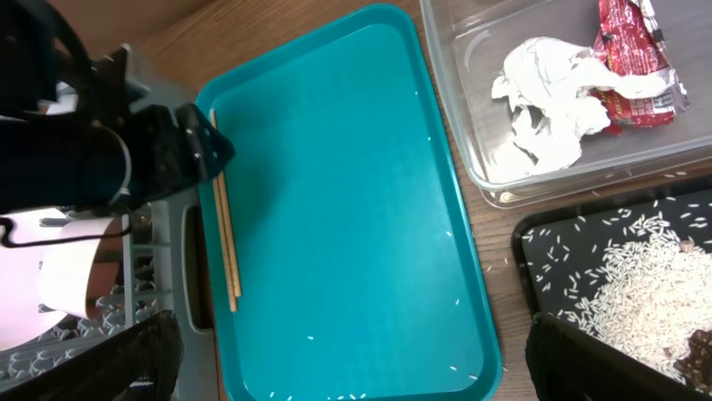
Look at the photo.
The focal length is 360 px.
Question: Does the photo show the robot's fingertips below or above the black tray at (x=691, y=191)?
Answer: In the photo, the robot's fingertips are below the black tray at (x=691, y=191).

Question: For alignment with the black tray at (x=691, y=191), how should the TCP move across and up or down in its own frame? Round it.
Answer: The gripper should go 26 centimetres right and 4 centimetres down.

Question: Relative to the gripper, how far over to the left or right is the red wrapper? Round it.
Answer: About 21 centimetres right.

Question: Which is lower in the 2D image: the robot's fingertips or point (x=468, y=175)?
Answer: In the 2D image, the robot's fingertips appear lower than point (x=468, y=175).

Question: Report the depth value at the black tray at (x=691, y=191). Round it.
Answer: Roughly 28 centimetres.

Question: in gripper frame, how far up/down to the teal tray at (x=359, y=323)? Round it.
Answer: The up/down offset of the teal tray at (x=359, y=323) from the tool axis, in the end effector's frame, is 20 centimetres down.

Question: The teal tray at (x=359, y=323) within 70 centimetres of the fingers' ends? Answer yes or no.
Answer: Yes

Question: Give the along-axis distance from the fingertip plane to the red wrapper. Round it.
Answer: 23 centimetres.

